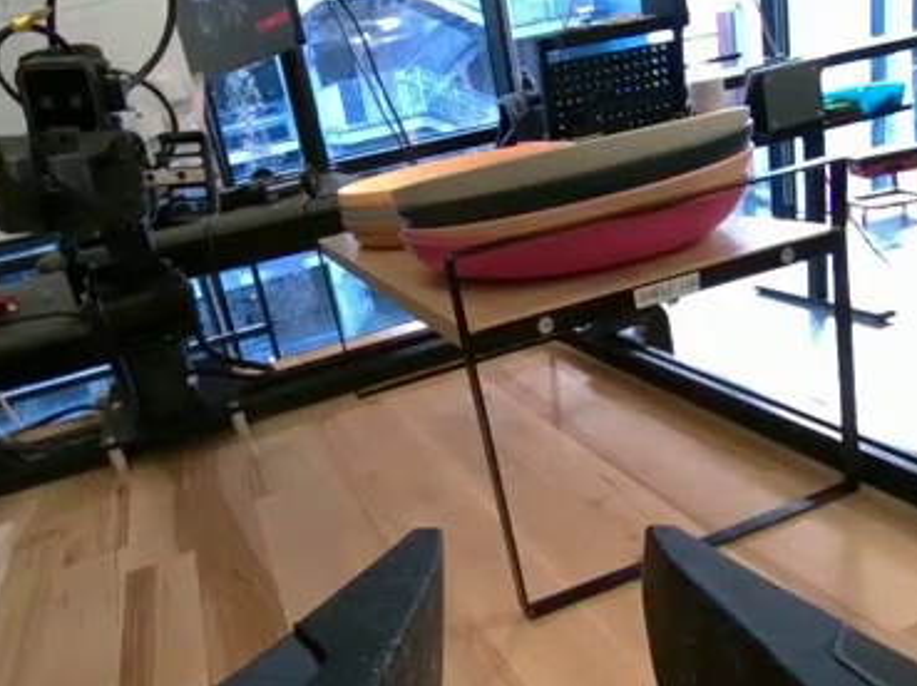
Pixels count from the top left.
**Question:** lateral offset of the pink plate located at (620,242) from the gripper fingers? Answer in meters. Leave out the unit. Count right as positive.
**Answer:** 0.057

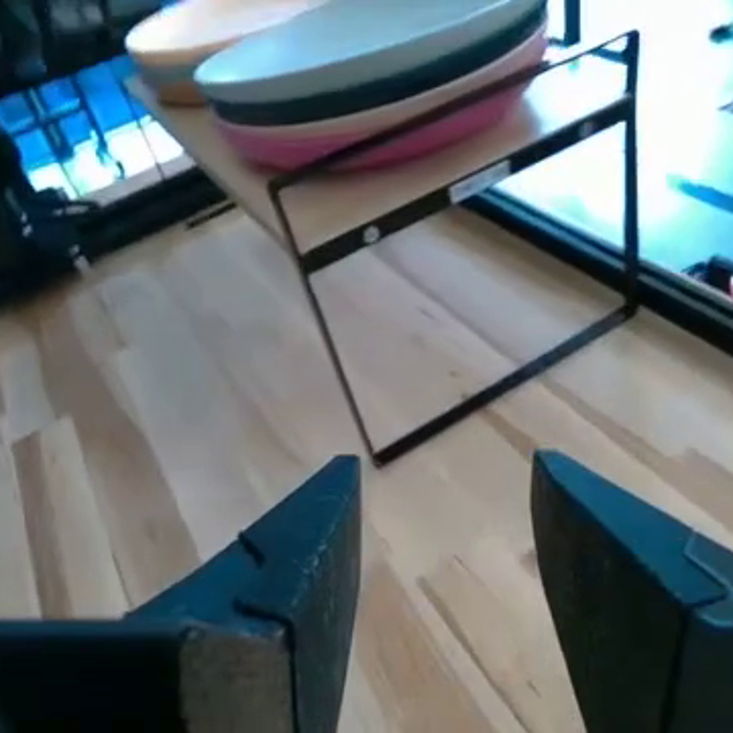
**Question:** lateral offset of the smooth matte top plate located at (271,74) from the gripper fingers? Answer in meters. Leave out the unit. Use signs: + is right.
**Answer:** -0.063

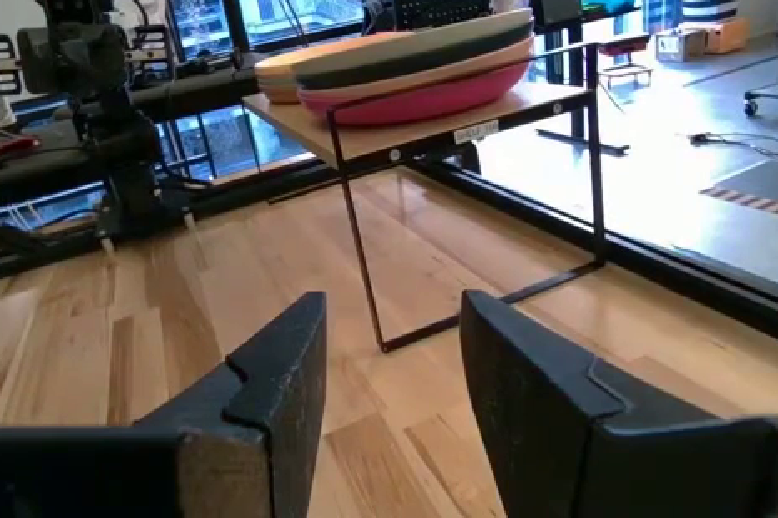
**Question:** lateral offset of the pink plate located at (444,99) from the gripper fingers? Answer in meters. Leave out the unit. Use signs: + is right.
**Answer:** 0.057

